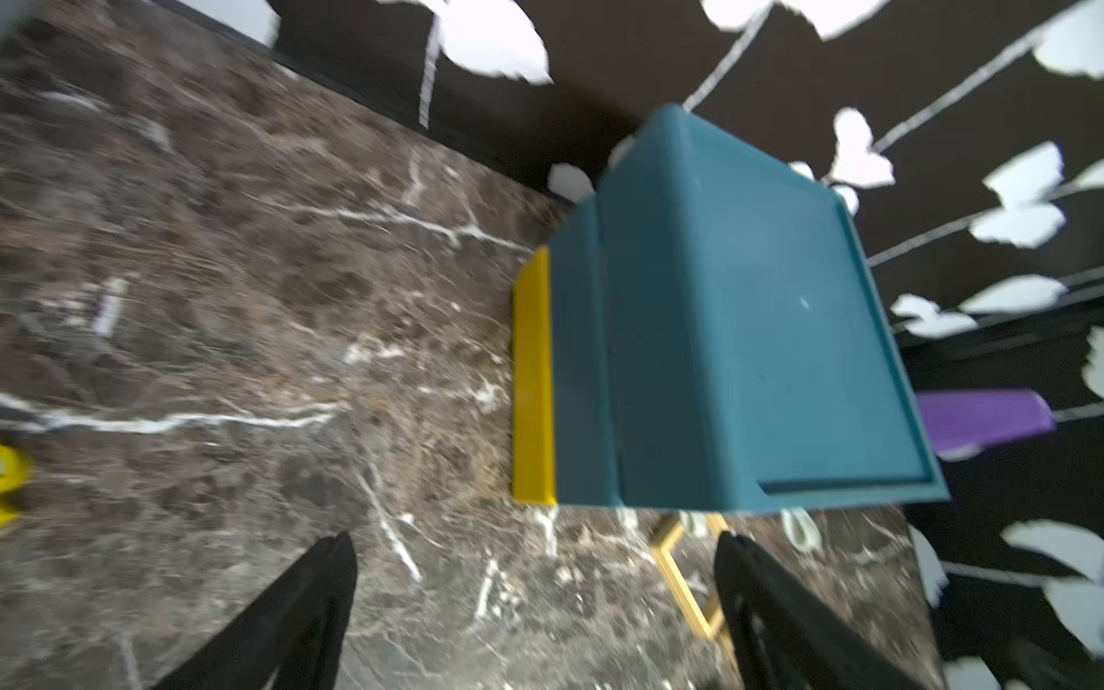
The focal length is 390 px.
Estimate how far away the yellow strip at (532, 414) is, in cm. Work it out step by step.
Physical size ≈ 19.1 cm
Edges: (529, 263), (535, 503)
Size in the image = √((535 − 529)² + (503 − 263)²) = 240 px
Depth = focal length × physical size / size in the image = 390 × 19.1 / 240 = 31.0 cm
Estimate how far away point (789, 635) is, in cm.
6.9
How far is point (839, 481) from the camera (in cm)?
18.3
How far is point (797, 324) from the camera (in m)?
0.212
